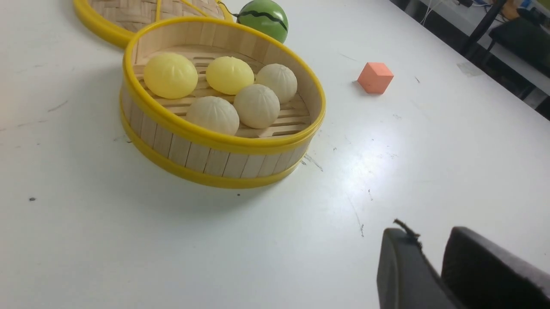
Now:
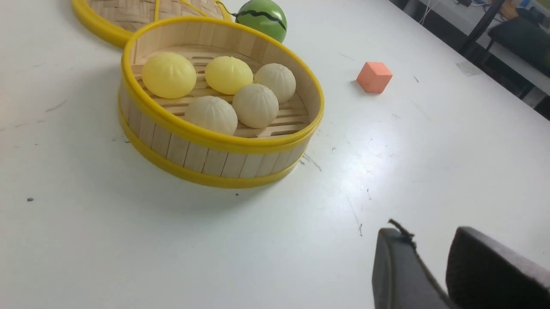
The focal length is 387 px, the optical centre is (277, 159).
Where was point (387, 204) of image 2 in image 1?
[389, 204]
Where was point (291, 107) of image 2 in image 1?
[292, 107]
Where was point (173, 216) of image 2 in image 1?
[175, 217]
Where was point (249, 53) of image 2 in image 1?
[250, 54]
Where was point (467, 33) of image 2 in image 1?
[468, 34]
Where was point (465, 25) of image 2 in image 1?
[466, 26]
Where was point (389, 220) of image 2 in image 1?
[394, 221]
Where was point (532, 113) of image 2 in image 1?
[533, 113]
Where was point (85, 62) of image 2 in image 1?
[86, 62]
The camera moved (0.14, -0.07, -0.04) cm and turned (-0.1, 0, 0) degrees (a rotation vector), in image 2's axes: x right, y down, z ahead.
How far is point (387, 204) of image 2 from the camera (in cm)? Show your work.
Match in image 1: (389, 204)
Lens distortion: small
Corrected for the turn = (389, 204) rotated by (0.1, 0, 0) degrees = (389, 203)
Shift in x = 389 - 387 = 2 px, too small to triangulate
Depth by eye ~ 45.9 cm
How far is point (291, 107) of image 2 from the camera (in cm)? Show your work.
Match in image 1: (292, 107)
Lens distortion: small
Corrected for the turn = (292, 107) rotated by (0.1, 0, 0) degrees = (292, 106)
Shift in x = 292 - 291 = 1 px, too small to triangulate
Depth by eye ~ 47.4 cm
